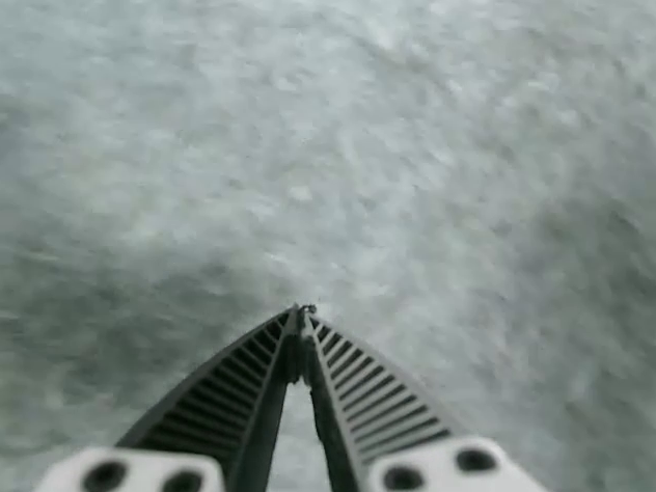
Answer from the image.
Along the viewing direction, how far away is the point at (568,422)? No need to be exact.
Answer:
16 centimetres.
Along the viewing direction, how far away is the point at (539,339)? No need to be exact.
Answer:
16 centimetres.
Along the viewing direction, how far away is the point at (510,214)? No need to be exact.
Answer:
17 centimetres.
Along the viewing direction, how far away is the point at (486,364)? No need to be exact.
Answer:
16 centimetres.
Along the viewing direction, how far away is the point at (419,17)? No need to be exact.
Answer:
18 centimetres.
